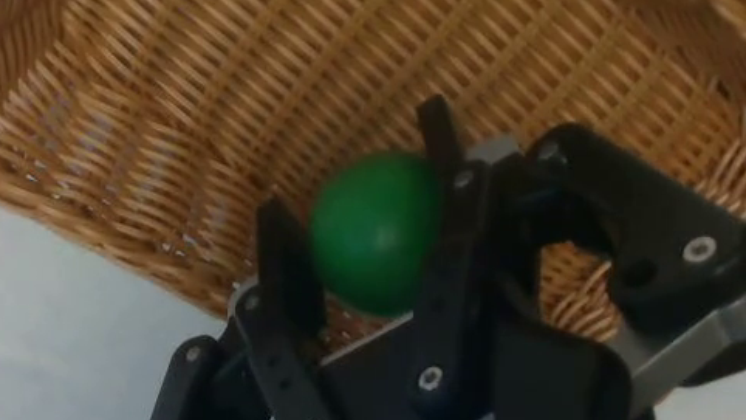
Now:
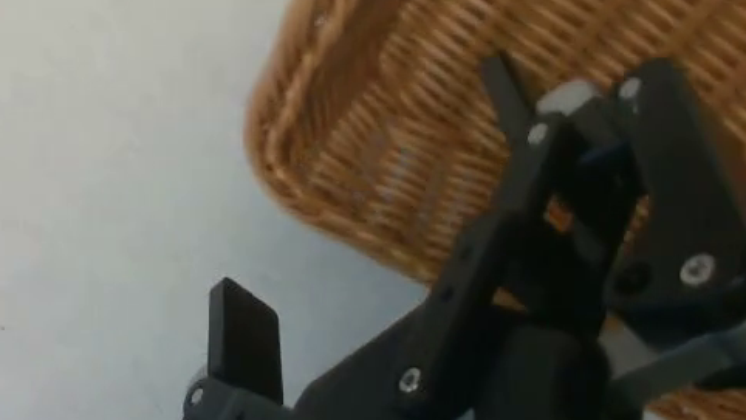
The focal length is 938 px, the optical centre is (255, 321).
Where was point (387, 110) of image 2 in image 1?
[75, 74]
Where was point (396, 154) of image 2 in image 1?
[86, 122]
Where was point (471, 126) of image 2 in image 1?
[164, 97]
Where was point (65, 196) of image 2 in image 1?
out of view
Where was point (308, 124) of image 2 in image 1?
out of view
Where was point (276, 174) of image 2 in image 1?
out of view
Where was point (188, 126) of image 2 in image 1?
out of view
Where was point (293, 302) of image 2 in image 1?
out of view
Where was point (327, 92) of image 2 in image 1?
out of view
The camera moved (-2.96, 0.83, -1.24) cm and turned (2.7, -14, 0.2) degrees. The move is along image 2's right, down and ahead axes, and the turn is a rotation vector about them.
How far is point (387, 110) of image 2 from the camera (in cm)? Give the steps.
Match in image 1: (75, 74)
Lens distortion: small
Corrected for the turn = (75, 74) rotated by (-2.7, 14, -0.2) degrees = (306, 125)
Disparity in x = 306 - 387 = -81 px
Pixels from centre = 306 - 255 = 51 px
Depth = (focal length · move right - pixels from centre · move ahead) / disparity = (938 · (-2.96) - 51 · (-1.24)) / (-81) = (-2776.48 - (-63.24)) / (-81) = -2713.24 / (-81) = 33.5 cm
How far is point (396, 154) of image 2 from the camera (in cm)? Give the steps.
Match in image 1: (86, 122)
Lens distortion: small
Corrected for the turn = (86, 122) rotated by (-2.7, 14, -0.2) degrees = (317, 171)
Disparity in x = 317 - 396 = -79 px
Pixels from centre = 317 - 255 = 62 px
Depth = (focal length · move right - pixels from centre · move ahead) / disparity = (938 · (-2.96) - 62 · (-1.24)) / (-79) = (-2776.48 - (-76.88)) / (-79) = -2699.6 / (-79) = 34.2 cm
